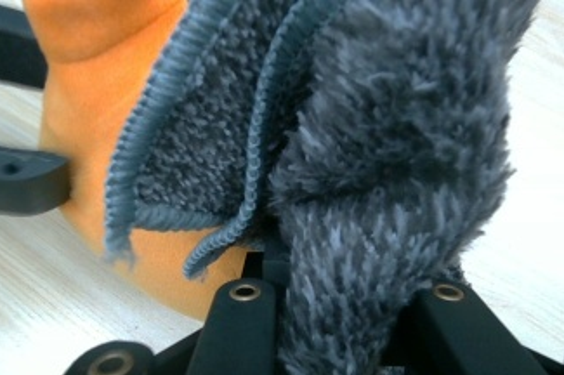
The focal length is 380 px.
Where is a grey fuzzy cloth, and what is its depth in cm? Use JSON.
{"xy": [380, 190], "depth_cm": 7.0}
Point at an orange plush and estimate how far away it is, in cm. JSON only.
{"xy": [103, 58], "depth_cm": 8.5}
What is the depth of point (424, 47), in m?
0.058
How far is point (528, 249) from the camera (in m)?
0.184
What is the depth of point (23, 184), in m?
0.084
